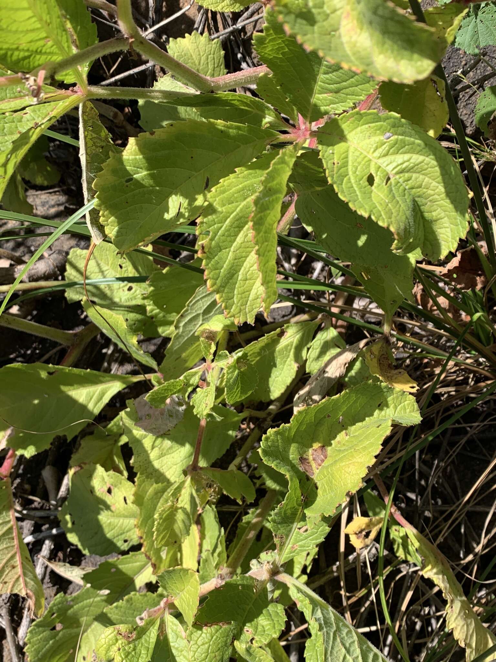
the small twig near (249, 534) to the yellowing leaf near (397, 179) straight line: 22.0 centimetres
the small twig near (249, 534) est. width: 0.7 centimetres
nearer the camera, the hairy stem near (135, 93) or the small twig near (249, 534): the hairy stem
